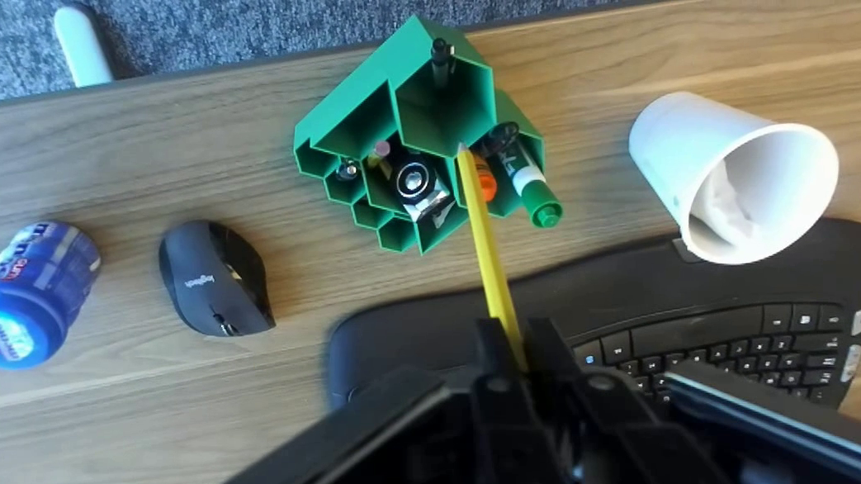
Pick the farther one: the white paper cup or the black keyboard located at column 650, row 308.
the black keyboard
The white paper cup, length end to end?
12.0 cm
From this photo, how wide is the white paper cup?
8.5 cm
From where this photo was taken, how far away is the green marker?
32.6 cm
